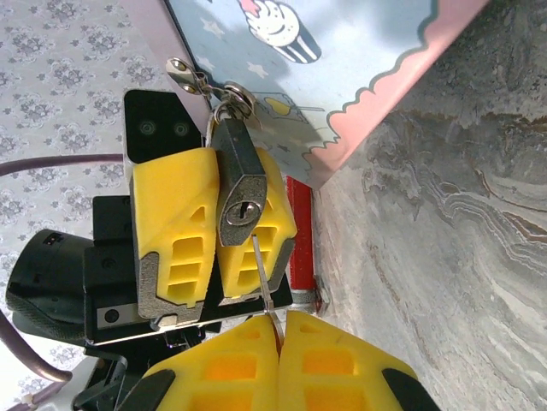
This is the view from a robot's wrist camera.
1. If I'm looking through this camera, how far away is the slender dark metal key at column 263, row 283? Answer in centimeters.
11.0 centimeters.
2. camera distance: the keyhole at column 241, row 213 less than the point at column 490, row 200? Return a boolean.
True
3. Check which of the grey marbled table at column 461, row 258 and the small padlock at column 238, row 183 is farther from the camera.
The grey marbled table.
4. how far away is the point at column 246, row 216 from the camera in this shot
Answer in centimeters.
10.4 centimeters.
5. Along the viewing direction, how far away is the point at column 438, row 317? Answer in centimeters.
19.2 centimeters.
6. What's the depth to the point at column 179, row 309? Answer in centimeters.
13.5 centimeters.
